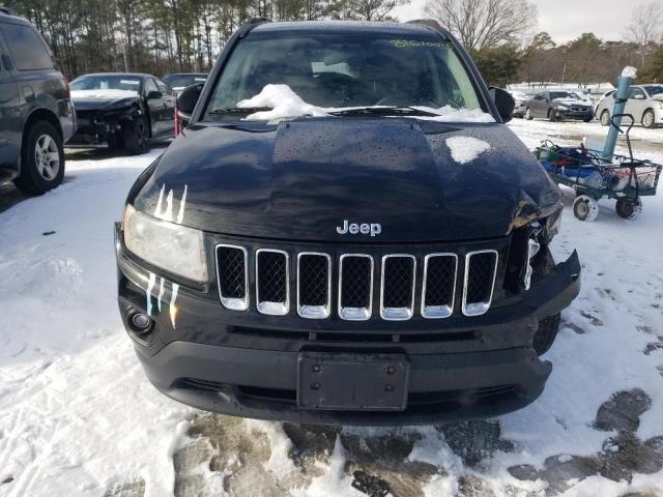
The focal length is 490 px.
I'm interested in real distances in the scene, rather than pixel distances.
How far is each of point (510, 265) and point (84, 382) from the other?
6.77ft

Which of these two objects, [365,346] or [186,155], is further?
[186,155]

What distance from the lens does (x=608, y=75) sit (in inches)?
2074

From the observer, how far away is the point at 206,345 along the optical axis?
66.0 inches

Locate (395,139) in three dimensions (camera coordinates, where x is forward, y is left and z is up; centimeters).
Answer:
(215, -28, 48)

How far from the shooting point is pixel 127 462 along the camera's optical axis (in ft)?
6.35

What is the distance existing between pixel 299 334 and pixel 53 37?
36.8 metres

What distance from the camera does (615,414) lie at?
2.33 metres

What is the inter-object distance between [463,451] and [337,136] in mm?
1458

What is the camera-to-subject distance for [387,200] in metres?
1.71

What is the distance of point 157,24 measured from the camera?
113 feet

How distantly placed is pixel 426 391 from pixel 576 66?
65.3 metres

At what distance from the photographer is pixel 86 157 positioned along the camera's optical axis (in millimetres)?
8422

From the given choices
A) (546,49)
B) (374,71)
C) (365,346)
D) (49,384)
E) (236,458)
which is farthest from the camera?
(546,49)

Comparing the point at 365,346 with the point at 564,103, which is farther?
the point at 564,103

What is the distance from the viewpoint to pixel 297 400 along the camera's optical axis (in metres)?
1.68

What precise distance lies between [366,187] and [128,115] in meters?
7.78

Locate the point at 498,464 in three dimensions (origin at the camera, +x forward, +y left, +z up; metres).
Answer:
(2.00, -0.68, -0.88)

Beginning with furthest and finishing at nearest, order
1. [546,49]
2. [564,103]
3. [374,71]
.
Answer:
1. [546,49]
2. [564,103]
3. [374,71]

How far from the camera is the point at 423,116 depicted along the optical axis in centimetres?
264

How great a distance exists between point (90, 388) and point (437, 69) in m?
2.64

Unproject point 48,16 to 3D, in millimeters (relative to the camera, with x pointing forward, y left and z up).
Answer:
(30062, 17391, 14276)
